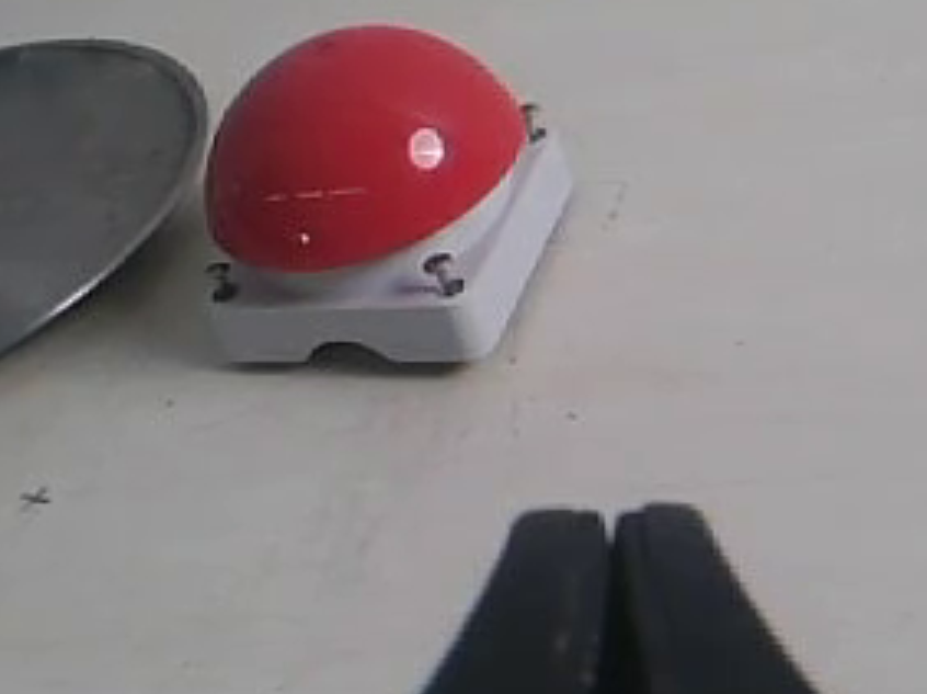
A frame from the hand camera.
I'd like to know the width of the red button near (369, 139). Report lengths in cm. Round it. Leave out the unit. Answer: 9
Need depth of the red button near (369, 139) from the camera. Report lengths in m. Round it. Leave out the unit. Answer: 0.43
